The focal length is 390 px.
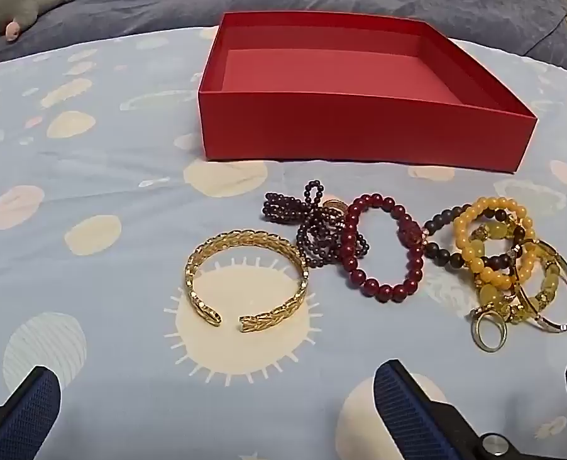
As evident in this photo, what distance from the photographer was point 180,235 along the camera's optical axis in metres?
0.205

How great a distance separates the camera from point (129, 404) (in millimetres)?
136

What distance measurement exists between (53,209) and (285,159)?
0.156 metres

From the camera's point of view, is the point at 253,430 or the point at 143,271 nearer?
the point at 253,430

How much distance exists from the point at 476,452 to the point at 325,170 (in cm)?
20.1

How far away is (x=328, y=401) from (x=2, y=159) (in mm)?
310

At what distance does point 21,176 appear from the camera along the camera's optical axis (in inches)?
9.57

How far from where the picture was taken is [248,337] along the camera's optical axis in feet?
0.535

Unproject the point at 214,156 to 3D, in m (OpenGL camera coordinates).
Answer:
(-0.045, 0.049, -0.249)

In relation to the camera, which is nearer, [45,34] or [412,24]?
[412,24]

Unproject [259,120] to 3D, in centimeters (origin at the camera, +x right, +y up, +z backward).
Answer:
(-1.3, 6.7, -23.3)

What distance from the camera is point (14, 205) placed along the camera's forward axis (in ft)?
0.718

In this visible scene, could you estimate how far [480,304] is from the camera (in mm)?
180

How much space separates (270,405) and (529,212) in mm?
219

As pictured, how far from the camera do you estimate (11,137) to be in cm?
28.8

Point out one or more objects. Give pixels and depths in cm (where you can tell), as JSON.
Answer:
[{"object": "dark red bead bracelet", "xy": [383, 249]}, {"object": "open gold filigree cuff", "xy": [245, 284], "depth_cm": 18.4}, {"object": "shallow red cardboard box", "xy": [364, 120], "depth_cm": 23.5}, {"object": "pale blue planet-print sheet", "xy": [63, 246], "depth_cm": 19.4}]

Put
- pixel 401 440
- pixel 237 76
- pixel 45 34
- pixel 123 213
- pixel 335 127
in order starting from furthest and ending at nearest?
pixel 45 34 → pixel 237 76 → pixel 335 127 → pixel 123 213 → pixel 401 440

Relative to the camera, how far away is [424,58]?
412 mm
